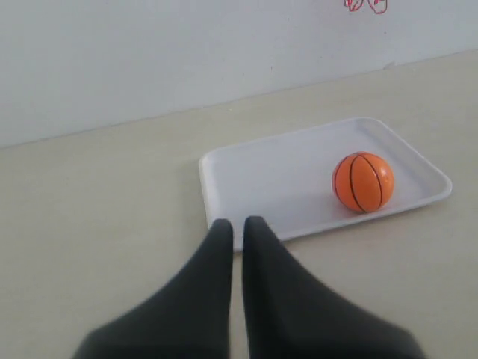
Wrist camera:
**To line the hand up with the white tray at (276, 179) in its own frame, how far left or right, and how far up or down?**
In the gripper frame, pointing the fingers straight at the white tray at (276, 179) calls for a shift of 1.9 in to the right and 4.3 in down.

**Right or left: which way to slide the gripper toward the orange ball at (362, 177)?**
Horizontally, the orange ball at (362, 177) is offset from the gripper to the right.

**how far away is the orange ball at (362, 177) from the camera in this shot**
The distance between the camera and the orange ball at (362, 177) comes out to 14.1 in.

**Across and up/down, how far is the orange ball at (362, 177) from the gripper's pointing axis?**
To line the gripper up with the orange ball at (362, 177) in its own frame, it should move 4.7 in to the right and 2.6 in down.

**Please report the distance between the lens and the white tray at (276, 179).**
Seen from the camera, the white tray at (276, 179) lies at a depth of 18.2 in.

